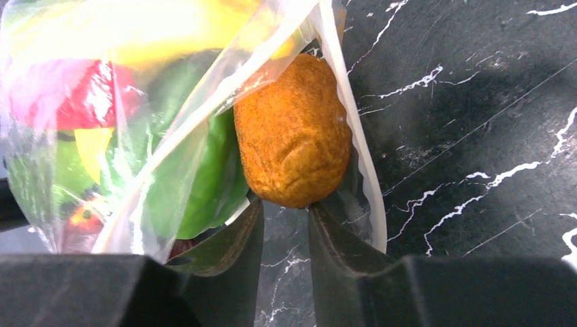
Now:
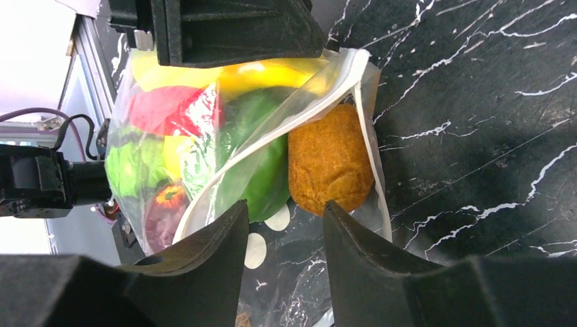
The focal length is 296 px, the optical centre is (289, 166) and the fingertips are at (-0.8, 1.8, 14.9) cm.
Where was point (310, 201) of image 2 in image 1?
[266, 189]
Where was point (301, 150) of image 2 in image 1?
[244, 122]
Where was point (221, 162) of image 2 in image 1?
[142, 161]
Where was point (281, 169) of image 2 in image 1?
[229, 158]
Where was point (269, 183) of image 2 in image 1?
[215, 181]
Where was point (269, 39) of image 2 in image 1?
out of view
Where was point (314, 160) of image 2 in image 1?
[259, 132]
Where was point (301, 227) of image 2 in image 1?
[270, 224]
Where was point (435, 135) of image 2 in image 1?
[423, 87]
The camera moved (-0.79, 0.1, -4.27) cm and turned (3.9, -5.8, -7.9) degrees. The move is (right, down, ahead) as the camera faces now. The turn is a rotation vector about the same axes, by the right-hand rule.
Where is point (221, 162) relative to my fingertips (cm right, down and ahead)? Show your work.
Match in image 1: (142, 161)
Lens distortion: small
Without the rotation = (142, 161) rotated by (-3.9, 5.8, 7.9) degrees = (178, 164)
Parallax in x = 178 - 221 = -43 px
Pixels from centre = 178 - 289 = -111 px
Depth = (focal length × move right - pixels from centre × move ahead) / parallax = (296 × (-0.79) - (-111) × (-4.27)) / (-43) = (-233.84 - 473.97) / (-43) = -707.81 / (-43) = 16.5 cm
Right of the camera = (x - centre x) × depth / focal length = (221 - 289) × 16.5 / 296 = -3.8 cm
Down from the camera = (y - centre y) × depth / focal length = (162 - 166) × 16.5 / 296 = -0.2 cm
From the fingertips = (right, down, depth) - fingertips = (-3.8, -0.2, 16.5) - (-0.8, 1.8, 14.9) = (-3.0, -2.0, 1.6) cm
Between the fingers? no
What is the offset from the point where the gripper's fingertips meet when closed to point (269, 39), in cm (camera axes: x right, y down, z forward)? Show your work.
Match in image 1: out of view, so can't triangulate
Estimated depth ≈ 15.0 cm
Right of the camera = (x - centre x) × depth / focal length = (269 - 289) × 15.0 / 296 = -1.0 cm
Down from the camera = (y - centre y) × depth / focal length = (39 - 166) × 15.0 / 296 = -6.4 cm
From the fingertips = (right, down, depth) - fingertips = (-1.0, -6.4, 15.0) - (-0.8, 1.8, 14.9) = (-0.2, -8.2, 0.1) cm
Between the fingers? no
